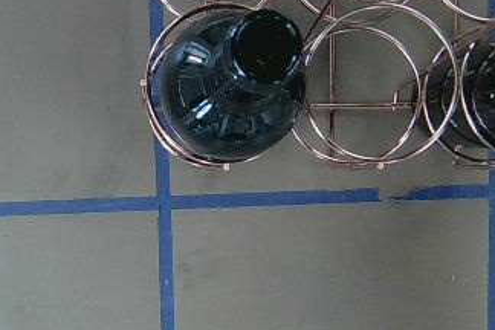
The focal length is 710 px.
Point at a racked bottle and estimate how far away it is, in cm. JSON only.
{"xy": [231, 74], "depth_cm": 25.1}
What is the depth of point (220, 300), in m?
0.51
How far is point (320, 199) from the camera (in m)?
0.51
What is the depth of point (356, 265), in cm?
50.9
